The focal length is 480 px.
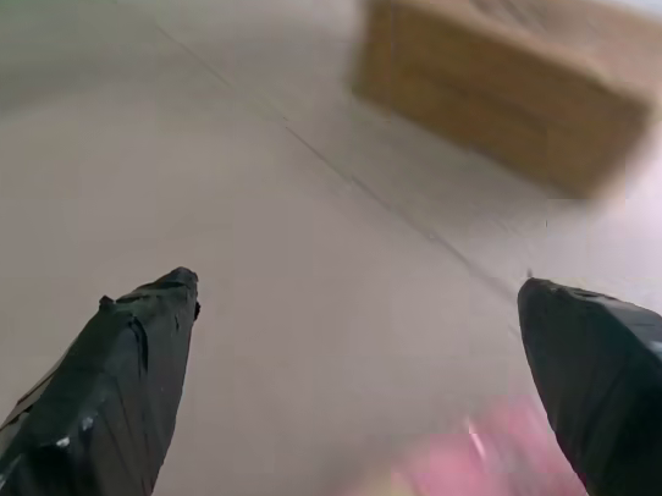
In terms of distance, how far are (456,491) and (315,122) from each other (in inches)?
10.72

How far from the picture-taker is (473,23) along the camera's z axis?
1.082ft

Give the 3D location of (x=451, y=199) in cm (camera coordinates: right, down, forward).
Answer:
(7.9, -3.2, 32.2)

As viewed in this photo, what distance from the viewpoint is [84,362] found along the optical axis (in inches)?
2.41

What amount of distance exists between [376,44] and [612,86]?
0.530 ft

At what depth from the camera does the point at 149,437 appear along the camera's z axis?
0.071 meters

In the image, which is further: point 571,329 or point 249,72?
point 249,72

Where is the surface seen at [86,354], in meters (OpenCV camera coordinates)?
(-0.033, 0.014, 0.063)

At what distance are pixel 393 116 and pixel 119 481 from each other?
36.1cm

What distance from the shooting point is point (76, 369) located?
2.37 inches

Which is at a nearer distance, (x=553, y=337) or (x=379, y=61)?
(x=553, y=337)

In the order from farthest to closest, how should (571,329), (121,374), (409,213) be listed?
(409,213), (571,329), (121,374)

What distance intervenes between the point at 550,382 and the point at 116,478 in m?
0.074

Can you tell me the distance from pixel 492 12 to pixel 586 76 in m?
0.086

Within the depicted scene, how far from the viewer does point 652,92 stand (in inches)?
11.56

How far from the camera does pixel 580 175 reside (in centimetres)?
33.6

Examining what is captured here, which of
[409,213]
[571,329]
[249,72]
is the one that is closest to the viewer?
[571,329]

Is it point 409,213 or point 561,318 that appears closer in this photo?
point 561,318

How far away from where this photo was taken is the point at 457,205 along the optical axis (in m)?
0.319

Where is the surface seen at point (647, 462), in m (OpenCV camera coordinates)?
(0.042, 0.028, 0.064)

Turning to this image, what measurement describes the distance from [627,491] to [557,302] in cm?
3.1

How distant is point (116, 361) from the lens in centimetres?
6.2

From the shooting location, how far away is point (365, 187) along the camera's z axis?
1.052ft
